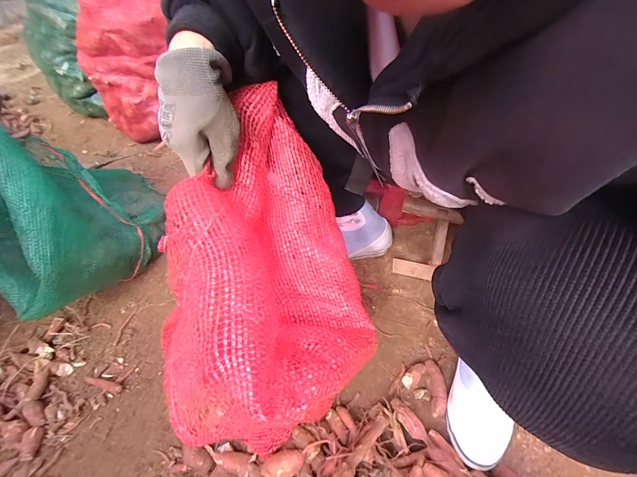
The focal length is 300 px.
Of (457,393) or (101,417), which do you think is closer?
(457,393)

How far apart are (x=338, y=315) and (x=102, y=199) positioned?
60.2 centimetres

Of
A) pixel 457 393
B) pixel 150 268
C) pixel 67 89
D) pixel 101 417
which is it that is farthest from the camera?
pixel 67 89

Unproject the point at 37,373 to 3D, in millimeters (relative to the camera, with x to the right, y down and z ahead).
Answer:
(-523, 252, 562)

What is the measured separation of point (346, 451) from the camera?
397 mm

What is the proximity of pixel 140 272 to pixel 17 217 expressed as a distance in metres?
0.249

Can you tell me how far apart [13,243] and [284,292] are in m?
0.731

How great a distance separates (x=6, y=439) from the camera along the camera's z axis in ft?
1.557

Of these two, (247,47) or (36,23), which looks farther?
(36,23)

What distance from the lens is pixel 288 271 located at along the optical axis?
37.5 centimetres

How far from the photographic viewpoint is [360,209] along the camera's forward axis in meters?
0.571

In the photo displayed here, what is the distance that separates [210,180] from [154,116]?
0.881 metres

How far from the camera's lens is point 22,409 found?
0.506 meters

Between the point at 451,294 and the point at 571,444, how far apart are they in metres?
0.087

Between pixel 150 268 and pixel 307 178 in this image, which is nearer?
pixel 307 178

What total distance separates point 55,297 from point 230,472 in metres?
0.429

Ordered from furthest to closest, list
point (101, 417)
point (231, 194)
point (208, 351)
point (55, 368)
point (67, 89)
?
point (67, 89), point (55, 368), point (101, 417), point (231, 194), point (208, 351)

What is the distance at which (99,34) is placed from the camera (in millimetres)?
857

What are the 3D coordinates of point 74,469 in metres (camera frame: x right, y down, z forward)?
(-0.377, 0.358, 0.467)

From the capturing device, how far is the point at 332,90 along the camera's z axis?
21.3 centimetres

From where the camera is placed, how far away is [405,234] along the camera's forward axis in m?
0.724

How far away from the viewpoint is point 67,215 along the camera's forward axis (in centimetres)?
55.4

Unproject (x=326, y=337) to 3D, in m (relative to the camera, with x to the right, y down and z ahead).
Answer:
(0.008, 0.104, 0.319)
